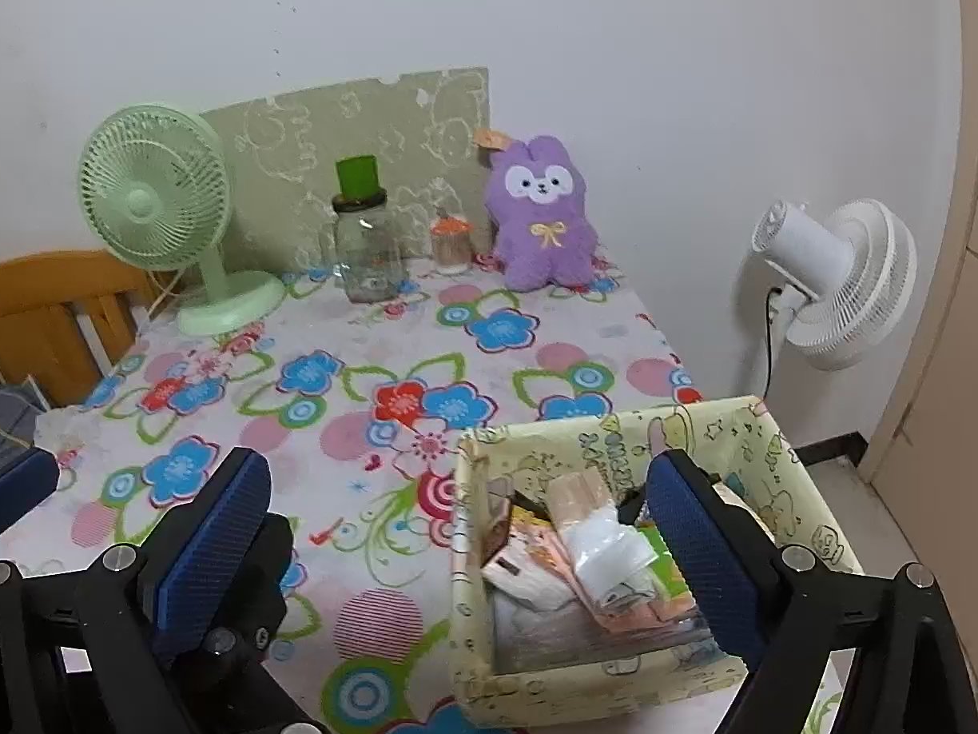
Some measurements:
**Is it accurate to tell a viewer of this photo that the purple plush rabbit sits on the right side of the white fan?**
no

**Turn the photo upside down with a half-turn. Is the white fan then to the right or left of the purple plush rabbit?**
left

